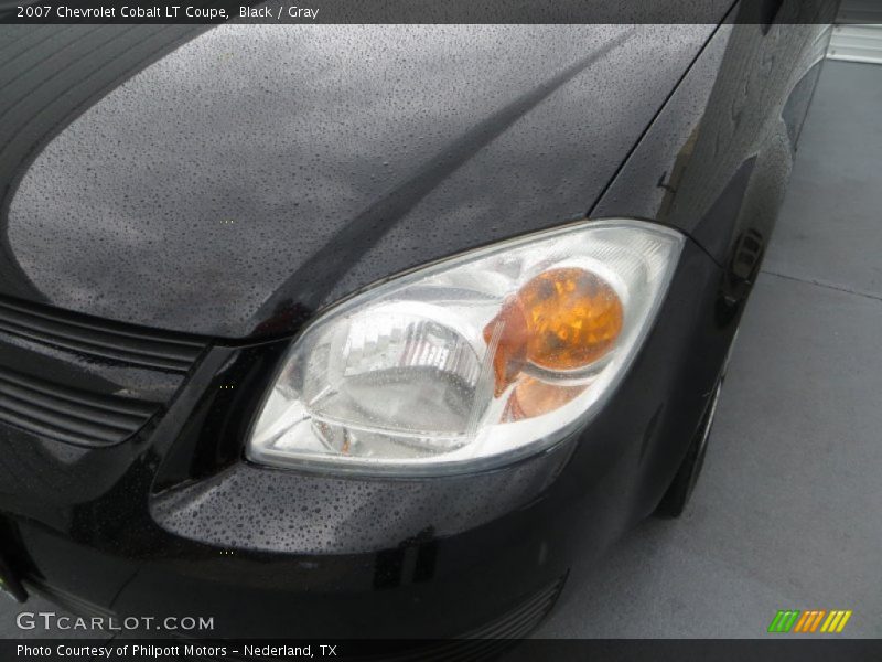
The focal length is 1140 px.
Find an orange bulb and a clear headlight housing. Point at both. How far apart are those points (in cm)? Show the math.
Orange bulb: at (555, 324), depth ≈ 105.1 cm
Clear headlight housing: at (469, 355), depth ≈ 105.0 cm
Gap across the image ≈ 8.4 cm
Depth gap = 105.1 - 105.0 = 0.1 cm
Total distance = sqrt(gap across the image^2 + depth gap^2) = sqrt(8.4^2 + 0.1^2) = 8.4 cm
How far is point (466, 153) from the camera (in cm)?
111.5
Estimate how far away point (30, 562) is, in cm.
113.7
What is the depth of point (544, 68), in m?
1.23
